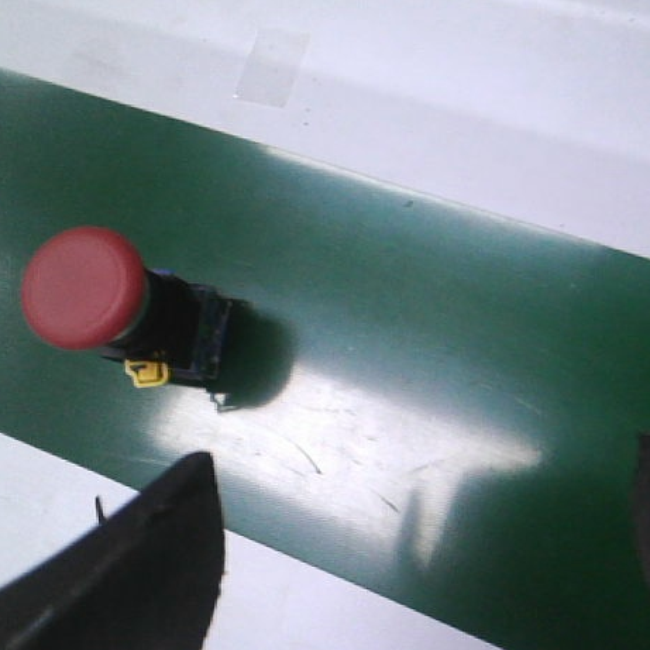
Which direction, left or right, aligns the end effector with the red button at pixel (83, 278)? left
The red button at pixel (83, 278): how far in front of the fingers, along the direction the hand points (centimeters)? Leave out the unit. 9.2
